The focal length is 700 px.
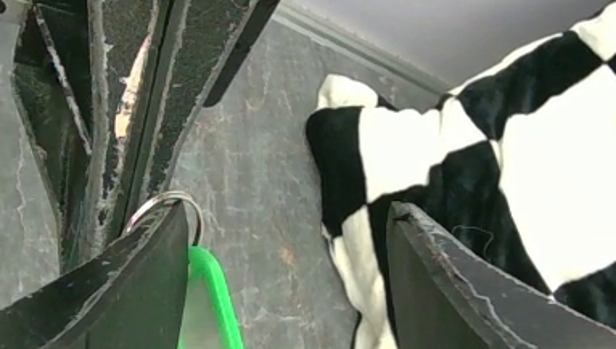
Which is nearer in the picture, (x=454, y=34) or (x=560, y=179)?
(x=560, y=179)

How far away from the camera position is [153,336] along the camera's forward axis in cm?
11.8

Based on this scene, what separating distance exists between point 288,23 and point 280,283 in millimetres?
316

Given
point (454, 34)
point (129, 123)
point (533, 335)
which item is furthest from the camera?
point (454, 34)

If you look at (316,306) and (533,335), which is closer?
(533,335)

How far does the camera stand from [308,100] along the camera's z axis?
2.526 feet

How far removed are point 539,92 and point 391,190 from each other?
0.168 m

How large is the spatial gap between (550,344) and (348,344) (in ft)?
2.081

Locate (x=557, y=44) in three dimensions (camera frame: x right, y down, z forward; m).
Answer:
(0.246, -0.129, 0.685)

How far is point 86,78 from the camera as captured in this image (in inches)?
6.36

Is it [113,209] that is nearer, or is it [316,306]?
[113,209]

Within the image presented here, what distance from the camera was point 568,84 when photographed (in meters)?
0.641

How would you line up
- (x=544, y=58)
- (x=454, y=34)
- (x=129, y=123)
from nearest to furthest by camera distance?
(x=129, y=123) → (x=544, y=58) → (x=454, y=34)

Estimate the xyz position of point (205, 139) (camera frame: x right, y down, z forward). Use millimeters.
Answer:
(-100, -35, 671)

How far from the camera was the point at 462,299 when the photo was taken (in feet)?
0.309

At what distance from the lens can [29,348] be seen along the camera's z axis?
0.251 ft

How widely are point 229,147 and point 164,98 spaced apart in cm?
54.3

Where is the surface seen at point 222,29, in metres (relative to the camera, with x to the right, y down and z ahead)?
(-0.019, -0.032, 0.150)

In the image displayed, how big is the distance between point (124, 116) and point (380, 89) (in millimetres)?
752

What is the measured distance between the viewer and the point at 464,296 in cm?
9.5

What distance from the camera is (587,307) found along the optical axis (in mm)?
601

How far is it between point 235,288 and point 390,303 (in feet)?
0.459

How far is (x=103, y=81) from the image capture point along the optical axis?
14.1 centimetres
